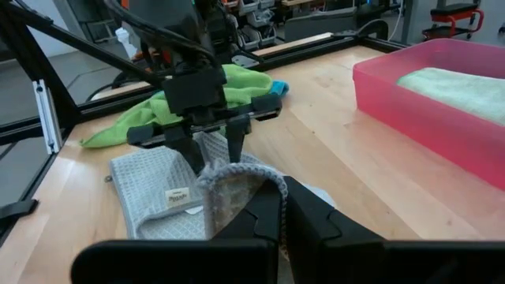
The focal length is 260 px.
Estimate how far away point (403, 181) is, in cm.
27.9
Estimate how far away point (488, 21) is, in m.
2.882
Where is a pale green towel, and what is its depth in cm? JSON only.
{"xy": [472, 93], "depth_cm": 32.3}
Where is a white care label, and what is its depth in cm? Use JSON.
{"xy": [177, 197], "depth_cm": 30.0}
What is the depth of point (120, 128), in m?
0.459
